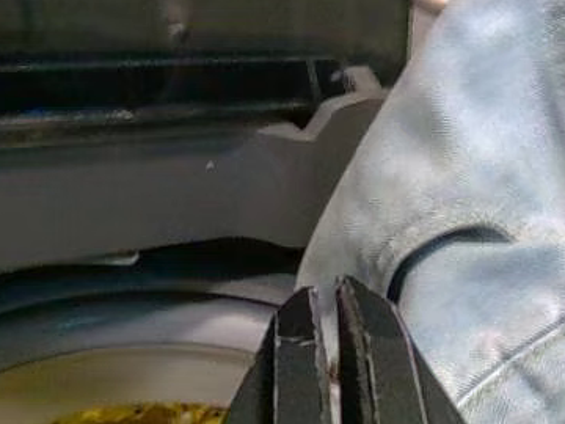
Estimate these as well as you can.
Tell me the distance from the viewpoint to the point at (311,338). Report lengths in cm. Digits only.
9.3
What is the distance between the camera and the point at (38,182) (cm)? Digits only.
29.7
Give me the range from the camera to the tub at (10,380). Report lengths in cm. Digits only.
35.3
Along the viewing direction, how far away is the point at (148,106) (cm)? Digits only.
32.5
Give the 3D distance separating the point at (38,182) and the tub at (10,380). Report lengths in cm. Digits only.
12.9
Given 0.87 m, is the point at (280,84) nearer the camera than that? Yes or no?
Yes
